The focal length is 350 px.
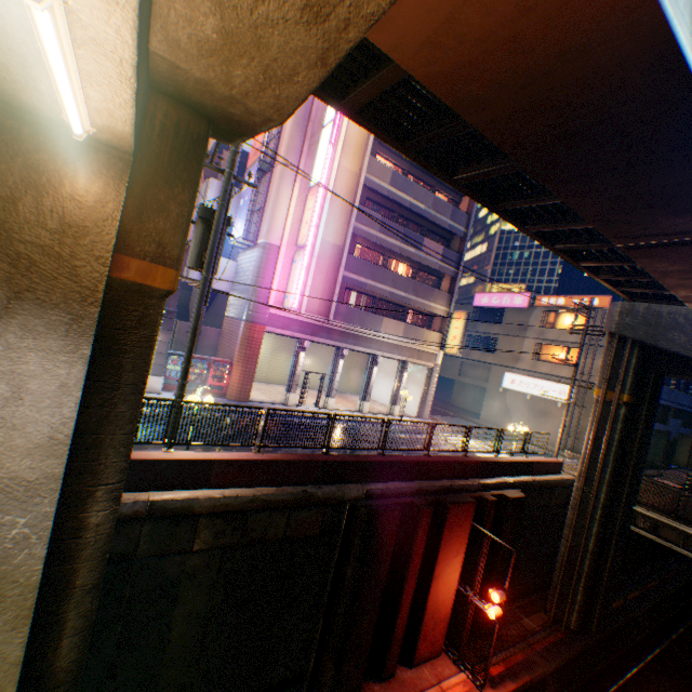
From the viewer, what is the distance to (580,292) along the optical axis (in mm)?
55125

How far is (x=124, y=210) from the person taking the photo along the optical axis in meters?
4.95

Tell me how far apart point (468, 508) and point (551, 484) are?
7.36 metres

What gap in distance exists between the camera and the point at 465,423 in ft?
104

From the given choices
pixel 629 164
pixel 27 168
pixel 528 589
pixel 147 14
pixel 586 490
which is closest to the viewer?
pixel 147 14

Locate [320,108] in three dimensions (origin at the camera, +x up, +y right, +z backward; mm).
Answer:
(13558, -1452, -19766)

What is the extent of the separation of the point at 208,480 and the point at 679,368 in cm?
1922

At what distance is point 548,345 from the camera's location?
101 ft

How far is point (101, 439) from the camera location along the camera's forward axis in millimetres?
5203

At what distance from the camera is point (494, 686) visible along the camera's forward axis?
40.0 feet

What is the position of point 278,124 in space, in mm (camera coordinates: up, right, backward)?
(2748, -840, -4301)

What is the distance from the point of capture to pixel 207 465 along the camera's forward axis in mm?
8570

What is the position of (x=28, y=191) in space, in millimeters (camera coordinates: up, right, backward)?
(1854, -3819, -4164)

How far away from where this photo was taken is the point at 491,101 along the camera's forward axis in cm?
421

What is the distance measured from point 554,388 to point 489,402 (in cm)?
630

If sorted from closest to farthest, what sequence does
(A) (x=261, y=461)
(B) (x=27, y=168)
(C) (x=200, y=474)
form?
(B) (x=27, y=168) < (C) (x=200, y=474) < (A) (x=261, y=461)

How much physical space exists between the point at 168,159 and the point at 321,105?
18.3m

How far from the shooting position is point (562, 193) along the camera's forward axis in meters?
5.81

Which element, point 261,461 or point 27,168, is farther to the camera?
point 261,461

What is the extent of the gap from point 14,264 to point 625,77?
710cm

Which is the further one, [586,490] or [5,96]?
[586,490]

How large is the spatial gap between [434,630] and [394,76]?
1663cm
